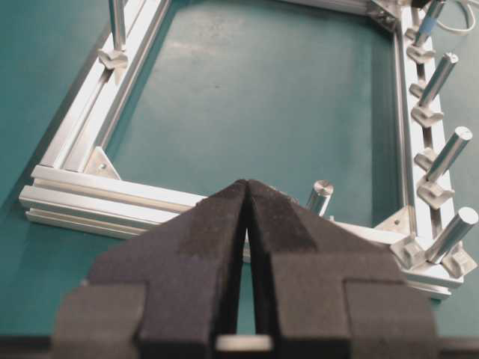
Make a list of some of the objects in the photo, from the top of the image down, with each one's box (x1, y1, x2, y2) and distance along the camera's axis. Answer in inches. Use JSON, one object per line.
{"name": "silver aluminum frame", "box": [19, 0, 463, 299], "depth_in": 13.0}
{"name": "silver metal rod", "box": [109, 0, 126, 51], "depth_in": 15.5}
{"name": "silver metal rod", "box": [414, 0, 445, 46], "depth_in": 17.5}
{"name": "silver metal rod", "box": [418, 52, 459, 107], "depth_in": 14.5}
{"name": "silver metal rod", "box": [426, 126, 472, 182], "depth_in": 12.6}
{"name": "silver metal rod", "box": [306, 180, 334, 216], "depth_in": 11.2}
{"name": "silver metal rod", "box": [426, 207, 479, 264], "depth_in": 10.9}

